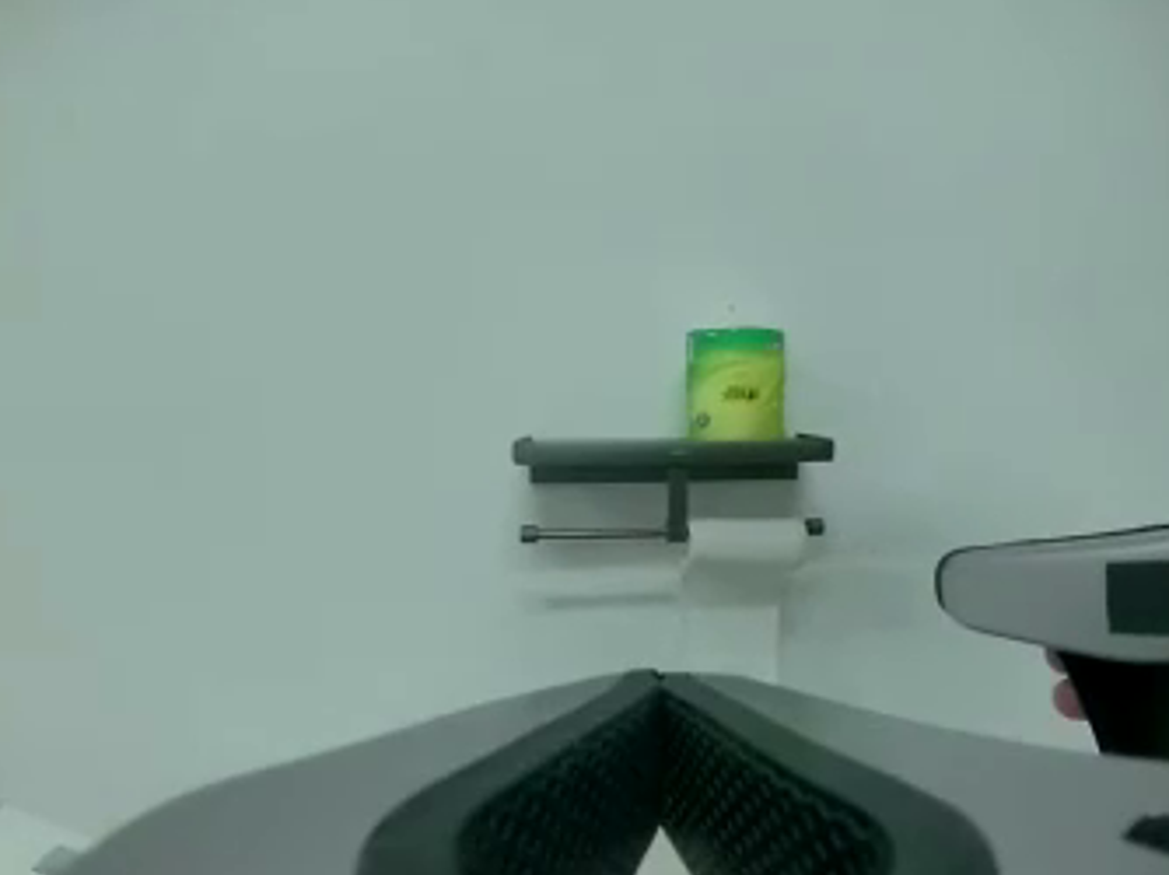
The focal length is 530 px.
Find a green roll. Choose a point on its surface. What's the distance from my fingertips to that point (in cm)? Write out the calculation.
Where the fingertips would meet: pixel (694, 672), depth ≈ 11.0 cm
Green roll: pixel (733, 362), depth ≈ 46.4 cm
Forward = object depth - fingertip depth = 46.4 - 11.0 = 35.4 cm
Right of the fingertips ≈ 5.9 cm
Down from the fingertips ≈ -11.4 cm
Straight-line distance = √(forward² + right² + down²) = √(35.4² + 5.9² + (-11.4)²) = 37.7 cm
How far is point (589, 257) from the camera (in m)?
0.53
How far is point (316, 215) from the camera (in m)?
0.52
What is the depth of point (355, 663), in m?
0.52
